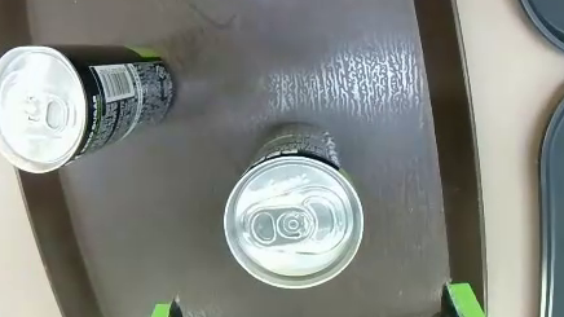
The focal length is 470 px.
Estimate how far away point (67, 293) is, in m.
0.298
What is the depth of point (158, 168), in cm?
29.2
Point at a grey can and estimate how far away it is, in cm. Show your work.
Position in the image: (294, 218)
Edge pixels: (227, 239), (350, 183)
Apparent size = √((350 - 227)² + (239 - 183)²) = 135 px
Actual size ≈ 4.9 cm
Distance from the camera = focal length × actual size / apparent size = 470 × 4.9 / 135 = 17.1 cm
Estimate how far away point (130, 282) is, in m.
0.311
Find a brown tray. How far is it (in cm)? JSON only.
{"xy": [322, 36], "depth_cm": 27.1}
